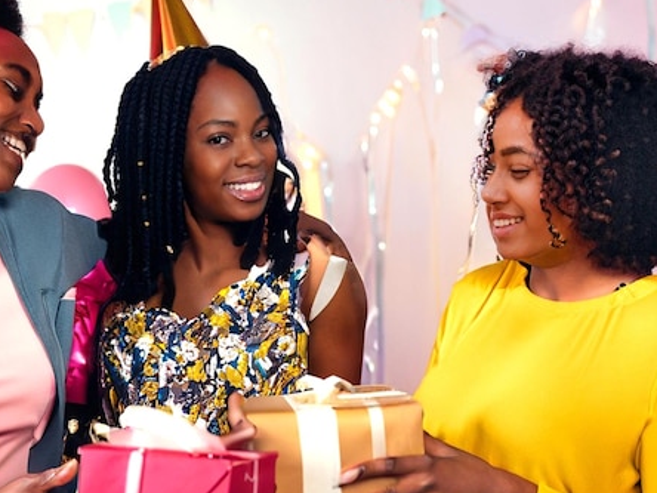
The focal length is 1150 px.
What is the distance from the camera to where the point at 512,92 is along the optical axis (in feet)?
5.45

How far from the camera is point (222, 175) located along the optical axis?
1.91 m

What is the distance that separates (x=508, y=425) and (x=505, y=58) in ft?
1.89

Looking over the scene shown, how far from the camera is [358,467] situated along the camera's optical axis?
134cm

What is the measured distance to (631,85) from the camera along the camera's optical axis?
158cm

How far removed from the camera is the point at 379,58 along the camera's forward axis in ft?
12.2

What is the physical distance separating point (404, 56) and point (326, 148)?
389 millimetres

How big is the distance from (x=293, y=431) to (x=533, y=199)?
0.48 m

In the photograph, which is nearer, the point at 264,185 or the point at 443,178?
the point at 264,185

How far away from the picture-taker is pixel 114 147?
2.09m

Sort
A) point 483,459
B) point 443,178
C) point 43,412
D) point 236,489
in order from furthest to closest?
point 443,178 > point 43,412 > point 483,459 > point 236,489

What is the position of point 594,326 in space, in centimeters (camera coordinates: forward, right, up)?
(154, 35, -11)

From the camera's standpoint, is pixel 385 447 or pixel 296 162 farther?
pixel 296 162

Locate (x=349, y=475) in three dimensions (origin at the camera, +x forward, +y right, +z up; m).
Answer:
(1.33, 0.02, -0.26)

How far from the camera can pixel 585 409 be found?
4.88ft

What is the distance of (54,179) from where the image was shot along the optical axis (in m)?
2.88

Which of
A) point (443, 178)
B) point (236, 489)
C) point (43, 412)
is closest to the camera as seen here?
point (236, 489)

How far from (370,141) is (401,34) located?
35 cm

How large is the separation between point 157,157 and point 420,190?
1805 millimetres

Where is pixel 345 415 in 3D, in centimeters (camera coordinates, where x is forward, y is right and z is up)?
(135, 2, -20)

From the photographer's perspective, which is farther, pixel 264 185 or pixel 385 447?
pixel 264 185

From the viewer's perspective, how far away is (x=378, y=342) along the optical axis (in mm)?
3769

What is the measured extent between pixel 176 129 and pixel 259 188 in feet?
0.60
